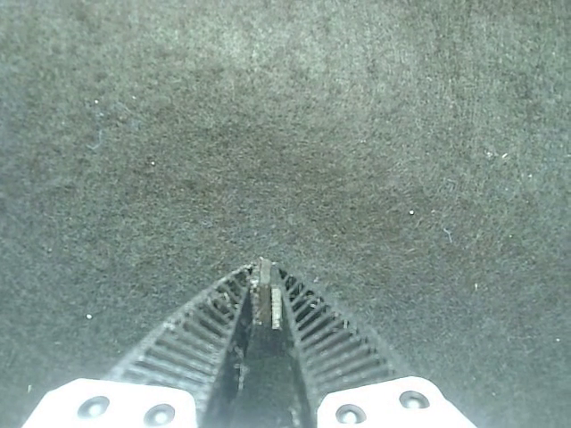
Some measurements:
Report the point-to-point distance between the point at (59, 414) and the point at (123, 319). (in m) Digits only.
0.072
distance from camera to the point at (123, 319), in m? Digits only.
0.141
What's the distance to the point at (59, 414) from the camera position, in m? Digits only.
0.071
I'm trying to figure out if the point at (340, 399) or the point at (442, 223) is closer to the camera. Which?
point at (340, 399)
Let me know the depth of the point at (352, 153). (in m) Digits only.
0.148
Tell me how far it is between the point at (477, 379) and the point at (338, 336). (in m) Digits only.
0.076
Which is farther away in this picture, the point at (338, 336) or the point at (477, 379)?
point at (477, 379)
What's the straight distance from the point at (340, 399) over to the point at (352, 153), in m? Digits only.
0.093
